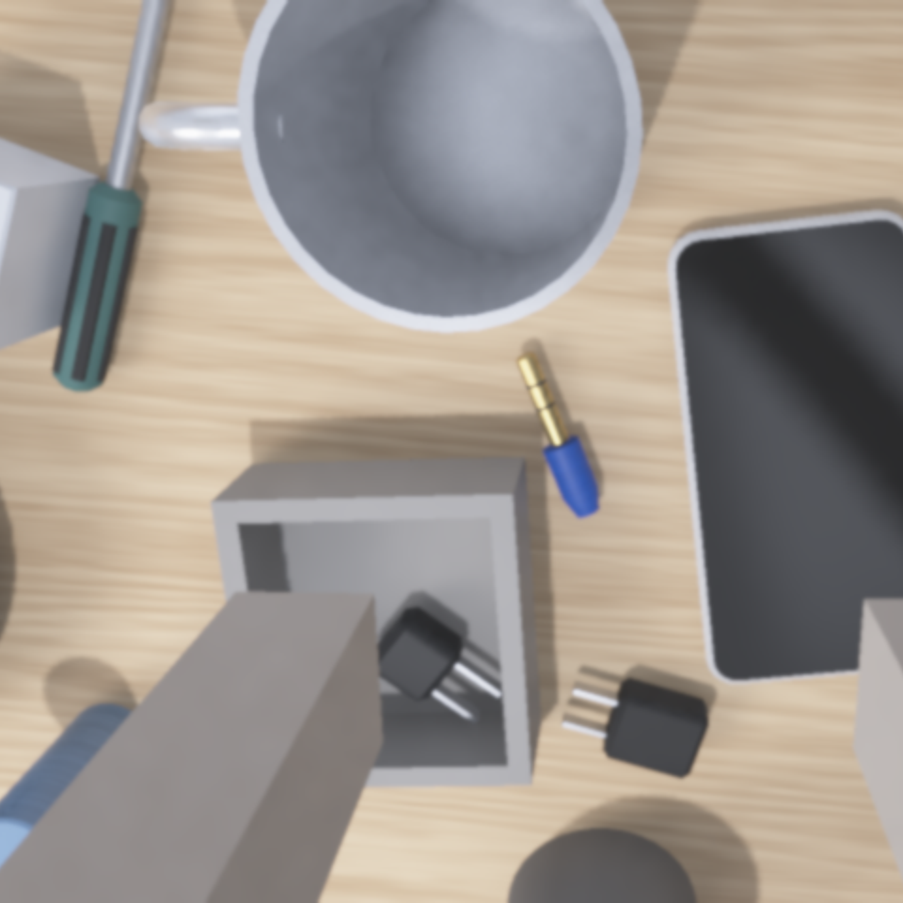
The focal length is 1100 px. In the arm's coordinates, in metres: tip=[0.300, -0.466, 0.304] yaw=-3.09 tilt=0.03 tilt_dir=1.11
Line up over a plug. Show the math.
Plug: pixel (561, 446)
Going straight down, the gripper lands at: (633, 292)
Error right in the image ≈ -0.022 m
Error up in the image ≈ -0.046 m
Image right, in the arm's axes = (cos(yaw), sin(yaw)) = (cos(-3.09), sin(-3.09)) = (-0.999, -0.052)
Image up, in the arm's axes = (-sin(yaw), cos(yaw)) = (0.052, -0.999)
Move = error right * image right + error up * image up = -0.022 * (-0.999, -0.052) + (-0.046) * (0.052, -0.999) = (0.020, 0.047) m
Goal = tip + move = (0.300, -0.466) + (0.020, 0.047) = (0.320, -0.419) m
Distance to move = sqrt(0.020^2 + 0.047^2) = 0.051 m
Lined up before the move (within 0.02 m)? 0.051 >= 0.02, so no
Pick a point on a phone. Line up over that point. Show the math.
Phone: pixel (800, 435)
Going straight down, the gripper lands at: (633, 292)
Error right in the image ≈ 0.051 m
Error up in the image ≈ -0.043 m
Image right, in the arm's axes = (cos(yaw), sin(yaw)) = (cos(-3.09), sin(-3.09)) = (-0.999, -0.052)
Image up, in the arm's axes = (-sin(yaw), cos(yaw)) = (0.052, -0.999)
Move = error right * image right + error up * image up = 0.051 * (-0.999, -0.052) + (-0.043) * (0.052, -0.999) = (-0.053, 0.040) m
Goal = tip + move = (0.300, -0.466) + (-0.053, 0.040) = (0.247, -0.426) m
Distance to move = sqrt((-0.053)^2 + 0.040^2) = 0.066 m
Lined up before the move (within 0.02 m)? 0.066 >= 0.02, so no
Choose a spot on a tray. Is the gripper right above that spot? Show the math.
Tray: pixel (403, 580)
Going straight down, the gripper lands at: (633, 292)
Error right in the image ≈ -0.075 m
Error up in the image ≈ -0.094 m
Image right, in the arm's axes = (cos(yaw), sin(yaw)) = (cos(-3.09), sin(-3.09)) = (-0.999, -0.052)
Image up, in the arm's axes = (-sin(yaw), cos(yaw)) = (0.052, -0.999)
Move = error right * image right + error up * image up = -0.075 * (-0.999, -0.052) + (-0.094) * (0.052, -0.999) = (0.070, 0.098) m
Goal = tip + move = (0.300, -0.466) + (0.070, 0.098) = (0.370, -0.368) m
Distance to move = sqrt(0.070^2 + 0.098^2) = 0.120 m
Lined up (within 0.02 m)? 0.120 >= 0.02, so no
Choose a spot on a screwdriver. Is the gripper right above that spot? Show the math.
Screwdriver: pixel (110, 226)
Going straight down, the gripper lands at: (633, 292)
Error right in the image ≈ -0.151 m
Error up in the image ≈ 0.020 m
Image right, in the arm's axes = (cos(yaw), sin(yaw)) = (cos(-3.09), sin(-3.09)) = (-0.999, -0.052)
Image up, in the arm's axes = (-sin(yaw), cos(yaw)) = (0.052, -0.999)
Move = error right * image right + error up * image up = -0.151 * (-0.999, -0.052) + 0.020 * (0.052, -0.999) = (0.152, -0.012) m
Goal = tip + move = (0.300, -0.466) + (0.152, -0.012) = (0.452, -0.478) m
Distance to move = sqrt(0.152^2 + (-0.012)^2) = 0.152 m
Lined up (within 0.02 m)? 0.152 >= 0.02, so no
